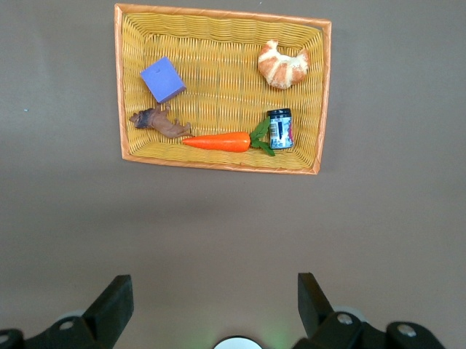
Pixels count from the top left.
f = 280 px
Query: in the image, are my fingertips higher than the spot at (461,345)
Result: yes
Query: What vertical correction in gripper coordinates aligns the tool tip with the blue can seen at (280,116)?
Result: up by 13.0cm
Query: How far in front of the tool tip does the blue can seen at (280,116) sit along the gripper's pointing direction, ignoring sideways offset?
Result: 40.9cm
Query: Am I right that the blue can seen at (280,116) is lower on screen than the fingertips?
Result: no
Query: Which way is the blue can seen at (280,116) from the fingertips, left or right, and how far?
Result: right by 10.6cm
